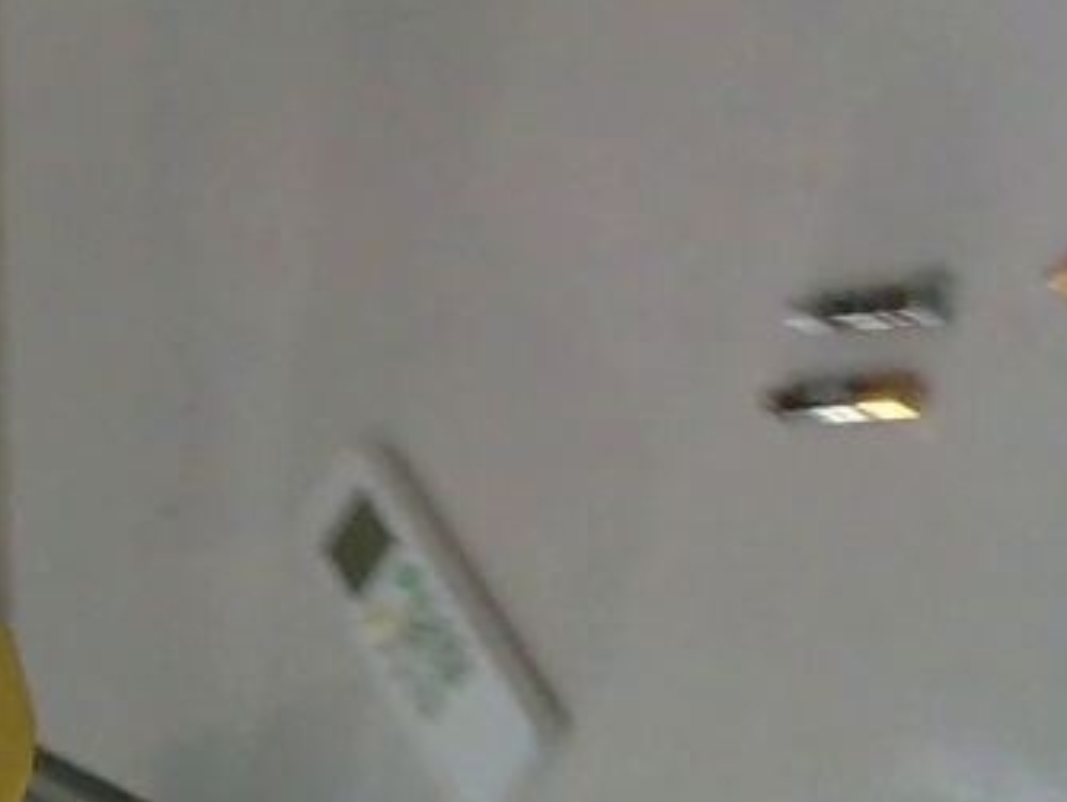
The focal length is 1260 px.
the white remote control @ (436, 647) long side: 13 centimetres
